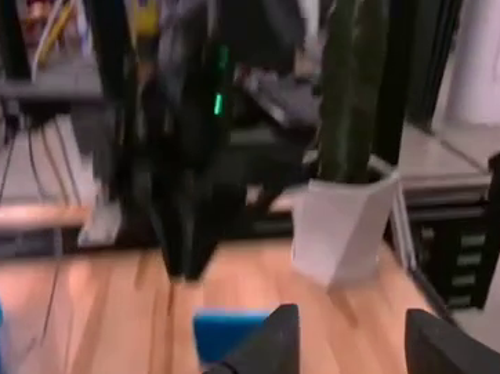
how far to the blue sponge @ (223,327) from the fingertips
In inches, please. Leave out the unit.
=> 13.1
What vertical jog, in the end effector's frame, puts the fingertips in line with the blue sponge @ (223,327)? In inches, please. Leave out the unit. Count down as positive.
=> 6.2
